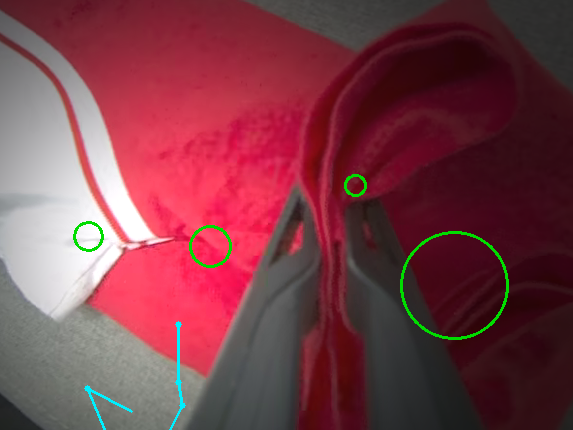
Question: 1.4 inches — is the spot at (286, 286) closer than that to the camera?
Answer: no

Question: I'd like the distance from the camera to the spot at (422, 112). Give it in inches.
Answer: 3.8

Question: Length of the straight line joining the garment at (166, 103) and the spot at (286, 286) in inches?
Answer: 5.8

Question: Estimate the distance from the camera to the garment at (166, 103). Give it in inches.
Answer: 8.0

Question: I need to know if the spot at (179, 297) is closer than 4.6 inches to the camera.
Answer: no

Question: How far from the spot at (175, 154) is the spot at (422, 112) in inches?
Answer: 4.8

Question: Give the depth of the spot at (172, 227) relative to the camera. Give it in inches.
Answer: 7.7

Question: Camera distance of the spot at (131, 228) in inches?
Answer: 7.9

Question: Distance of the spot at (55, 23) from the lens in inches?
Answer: 8.7

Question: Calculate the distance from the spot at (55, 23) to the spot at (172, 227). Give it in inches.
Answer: 4.6

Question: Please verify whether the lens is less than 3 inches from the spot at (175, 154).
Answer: no

